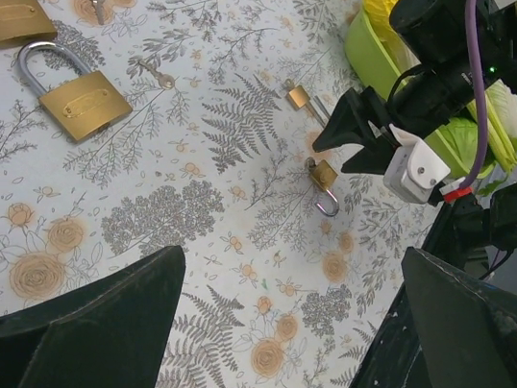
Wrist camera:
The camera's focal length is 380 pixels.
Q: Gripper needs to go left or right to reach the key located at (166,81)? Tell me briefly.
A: Left, judging by the image.
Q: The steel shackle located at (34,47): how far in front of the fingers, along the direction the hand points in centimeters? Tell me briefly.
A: Close to 26.7 cm.
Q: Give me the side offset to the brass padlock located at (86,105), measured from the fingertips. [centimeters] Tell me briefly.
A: 20.3 cm to the left, more or less.
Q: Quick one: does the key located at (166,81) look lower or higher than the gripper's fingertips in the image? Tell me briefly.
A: In the image, the key located at (166,81) appears higher than the gripper's fingertips.
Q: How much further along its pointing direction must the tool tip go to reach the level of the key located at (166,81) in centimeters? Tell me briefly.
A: About 30.8 cm.
